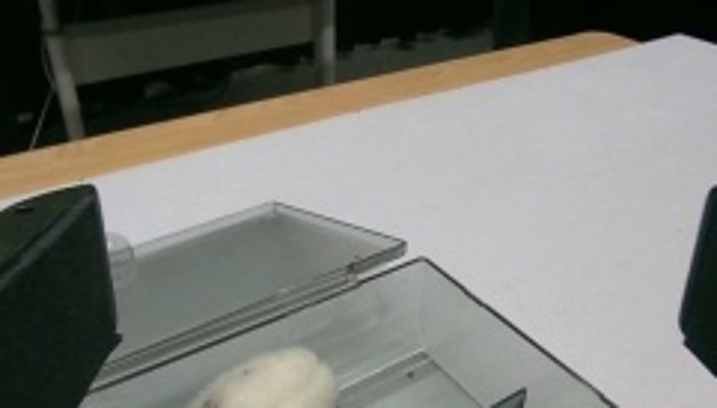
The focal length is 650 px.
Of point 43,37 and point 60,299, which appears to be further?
point 43,37

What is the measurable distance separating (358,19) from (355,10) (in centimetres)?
3.7

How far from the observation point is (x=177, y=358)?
0.208 meters

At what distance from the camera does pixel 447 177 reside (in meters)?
0.408

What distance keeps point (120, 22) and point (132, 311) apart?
63.44 inches

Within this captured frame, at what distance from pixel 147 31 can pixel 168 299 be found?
1595 millimetres

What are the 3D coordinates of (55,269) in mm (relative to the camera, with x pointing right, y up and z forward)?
(-37, -8, 78)

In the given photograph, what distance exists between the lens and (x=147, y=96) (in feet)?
6.987

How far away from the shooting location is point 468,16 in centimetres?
266.7

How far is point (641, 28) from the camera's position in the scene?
1.143 m

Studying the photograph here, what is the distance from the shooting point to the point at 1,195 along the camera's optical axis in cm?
40.8

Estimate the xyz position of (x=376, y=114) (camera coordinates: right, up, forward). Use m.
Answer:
(0.013, 0.066, 0.491)

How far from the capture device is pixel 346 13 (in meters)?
2.400

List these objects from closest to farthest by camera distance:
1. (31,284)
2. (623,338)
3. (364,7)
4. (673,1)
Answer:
(31,284)
(623,338)
(673,1)
(364,7)

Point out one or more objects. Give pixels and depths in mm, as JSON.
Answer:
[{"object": "box", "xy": [554, 403], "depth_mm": 212}]

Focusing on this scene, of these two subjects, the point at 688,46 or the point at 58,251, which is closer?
the point at 58,251

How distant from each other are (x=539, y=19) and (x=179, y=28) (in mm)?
947

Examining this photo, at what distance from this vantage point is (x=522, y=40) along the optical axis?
1.575 metres
